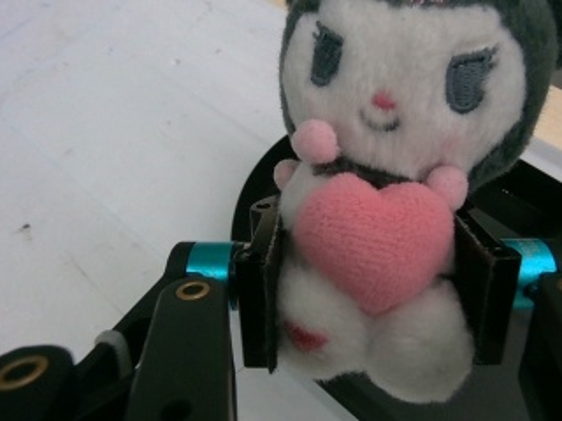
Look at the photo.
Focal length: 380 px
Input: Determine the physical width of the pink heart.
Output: Approximately 0.029m.
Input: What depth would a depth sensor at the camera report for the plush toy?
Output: Approximately 0.080m.
